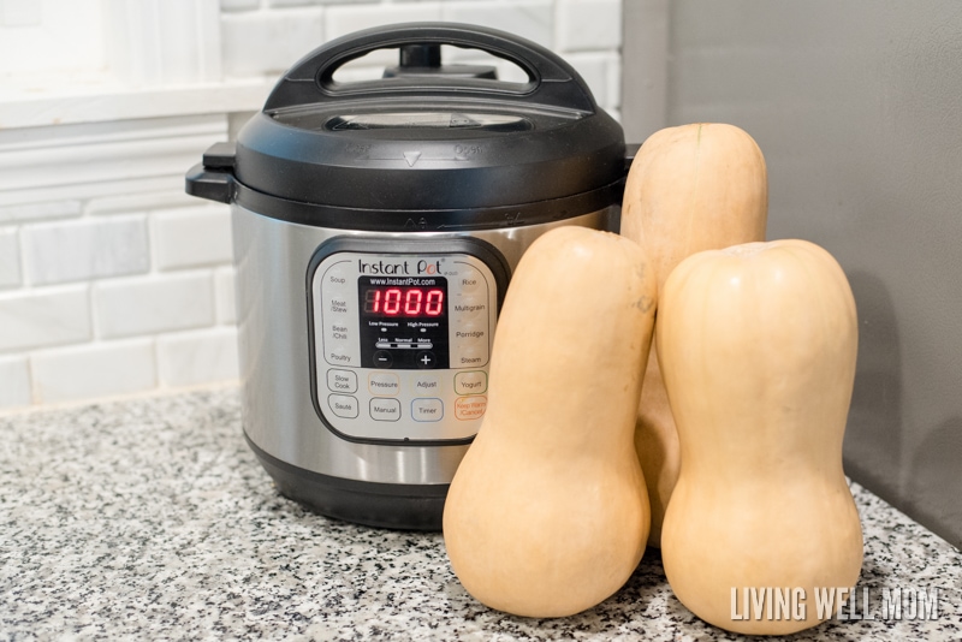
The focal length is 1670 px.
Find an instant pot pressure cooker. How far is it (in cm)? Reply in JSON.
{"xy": [396, 254], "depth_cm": 108.5}
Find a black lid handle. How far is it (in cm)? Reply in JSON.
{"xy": [457, 35], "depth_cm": 115.9}
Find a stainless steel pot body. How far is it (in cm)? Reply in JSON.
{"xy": [289, 351], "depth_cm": 113.8}
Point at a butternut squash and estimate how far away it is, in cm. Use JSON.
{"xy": [675, 227], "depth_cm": 107.0}
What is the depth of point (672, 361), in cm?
100.9
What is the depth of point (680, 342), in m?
0.999
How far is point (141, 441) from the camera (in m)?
1.358
